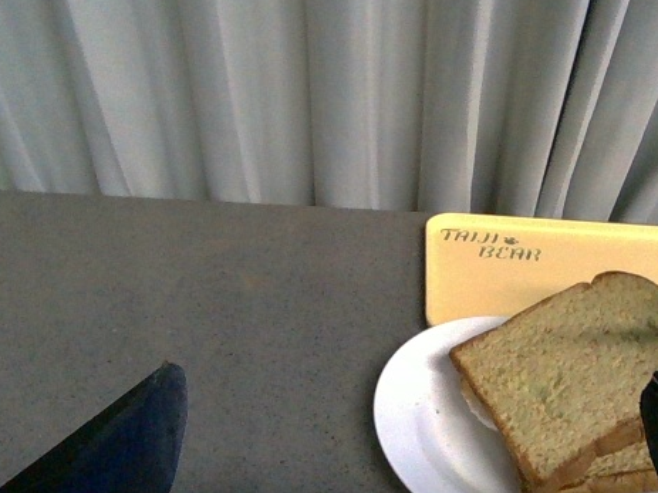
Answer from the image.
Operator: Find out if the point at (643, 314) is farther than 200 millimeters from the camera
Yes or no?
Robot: yes
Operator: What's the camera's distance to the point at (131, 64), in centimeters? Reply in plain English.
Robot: Measured from the camera, the point at (131, 64) is 64.4 centimeters away.
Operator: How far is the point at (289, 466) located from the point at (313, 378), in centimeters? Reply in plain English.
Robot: The straight-line distance between the point at (289, 466) and the point at (313, 378) is 8.5 centimeters.
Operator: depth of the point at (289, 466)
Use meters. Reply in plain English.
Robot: In this image, the depth of the point at (289, 466) is roughly 0.371 meters.
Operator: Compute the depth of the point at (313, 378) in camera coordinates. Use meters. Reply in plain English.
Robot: From where the picture was taken, the point at (313, 378) is about 0.444 meters away.
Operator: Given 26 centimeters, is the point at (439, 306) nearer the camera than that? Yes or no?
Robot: no
